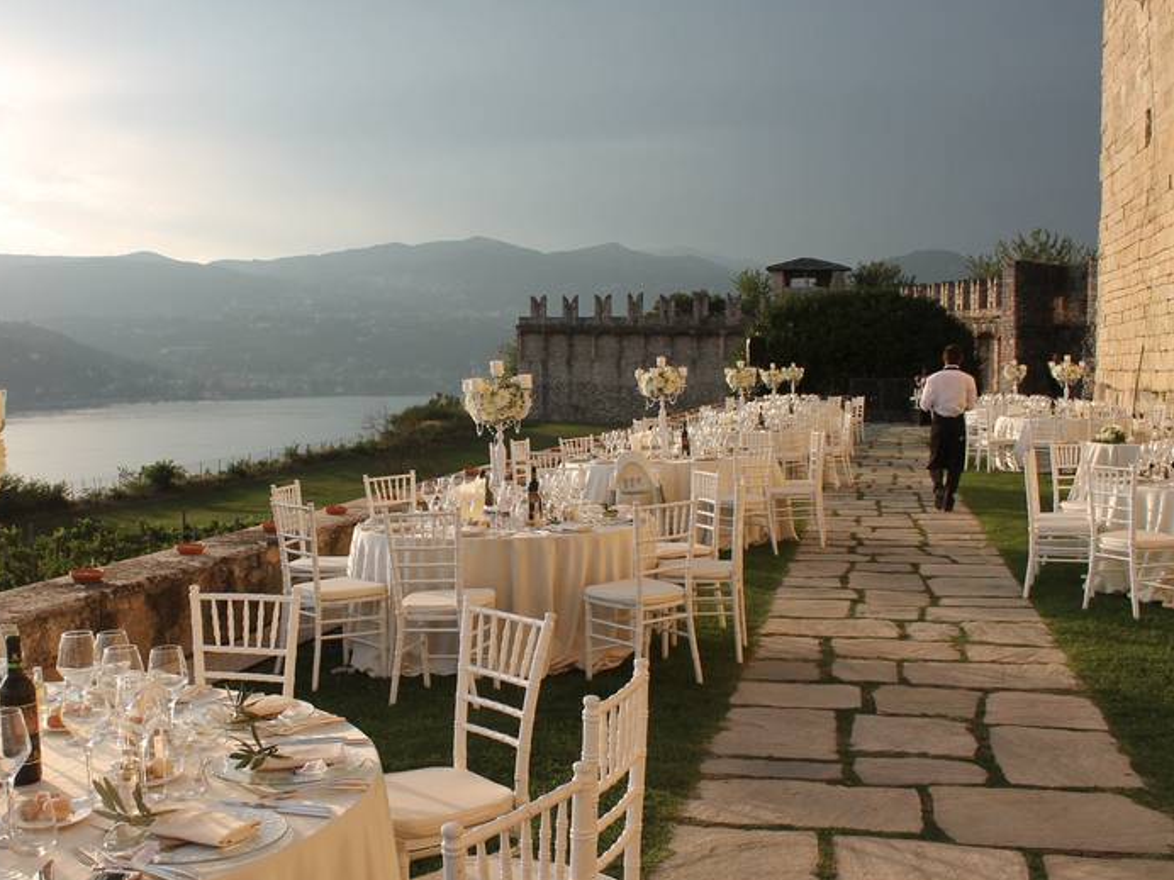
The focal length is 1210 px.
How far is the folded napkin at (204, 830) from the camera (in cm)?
221.7
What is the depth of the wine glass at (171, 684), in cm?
284.0
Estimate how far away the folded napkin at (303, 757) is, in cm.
264.3
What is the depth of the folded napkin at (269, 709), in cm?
303.1
